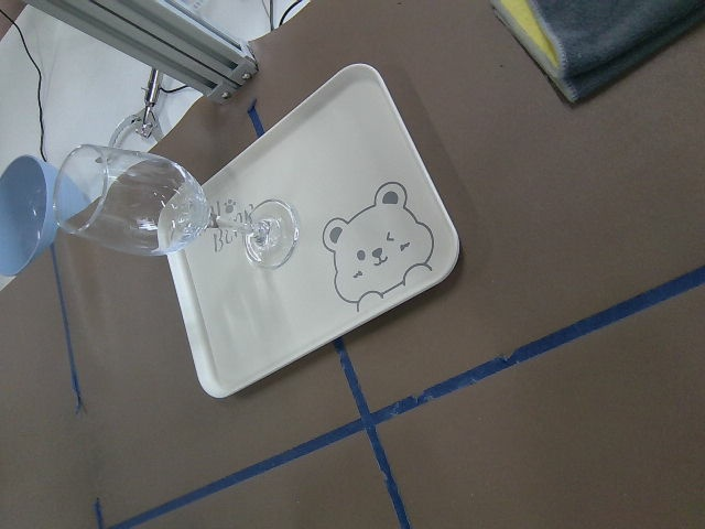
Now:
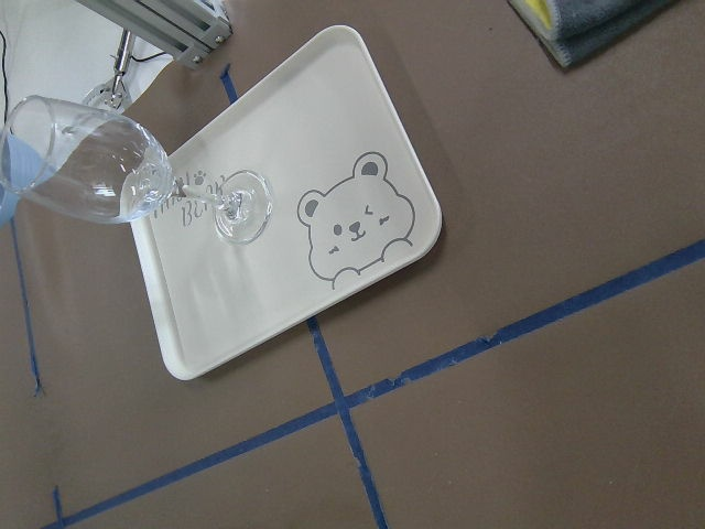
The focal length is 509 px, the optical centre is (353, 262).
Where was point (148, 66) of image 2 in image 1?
[176, 97]
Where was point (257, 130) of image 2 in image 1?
[283, 161]
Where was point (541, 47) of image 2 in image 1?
[550, 84]
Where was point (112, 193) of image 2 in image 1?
[154, 227]
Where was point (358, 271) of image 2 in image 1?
[381, 294]
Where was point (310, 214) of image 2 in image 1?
[334, 240]
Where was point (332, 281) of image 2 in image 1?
[356, 304]
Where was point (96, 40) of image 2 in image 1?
[127, 71]
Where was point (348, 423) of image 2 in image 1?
[374, 439]
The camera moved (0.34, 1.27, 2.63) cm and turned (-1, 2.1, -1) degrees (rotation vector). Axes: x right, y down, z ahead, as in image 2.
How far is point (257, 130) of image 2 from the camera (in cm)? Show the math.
Same point in image 1: (283, 161)
Lens distortion: small
Corrected for the turn = (283, 161) rotated by (1, -2.1, 1) degrees = (265, 150)
Disparity in y = 150 - 130 = 20 px
Pixels from centre = 150 - 262 = -112 px
Depth = (focal length * move down - pixels from centre * move ahead) / disparity = (509 * 1.27 - (-112) * 2.63) / 20 = (646.43 - (-294.56)) / 20 = 940.99 / 20 = 47.0 cm
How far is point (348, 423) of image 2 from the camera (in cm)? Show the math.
Same point in image 1: (374, 439)
Lens distortion: small
Corrected for the turn = (374, 439) rotated by (1, -2.1, 1) degrees = (352, 429)
Disparity in y = 429 - 423 = 6 px, too small to triangulate
Depth by eye: about 40.0 cm
